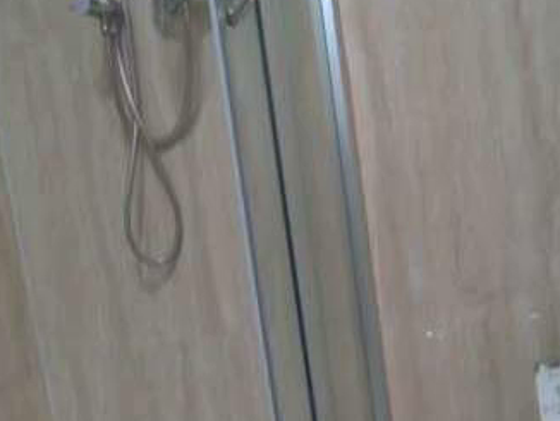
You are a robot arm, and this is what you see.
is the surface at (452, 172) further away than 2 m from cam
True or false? false
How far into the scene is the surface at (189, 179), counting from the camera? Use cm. about 119.3 cm
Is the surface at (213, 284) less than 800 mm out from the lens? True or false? false
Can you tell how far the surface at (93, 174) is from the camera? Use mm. about 1277 mm
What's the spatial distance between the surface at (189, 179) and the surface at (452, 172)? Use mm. about 534 mm
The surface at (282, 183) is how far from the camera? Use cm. about 77.8 cm
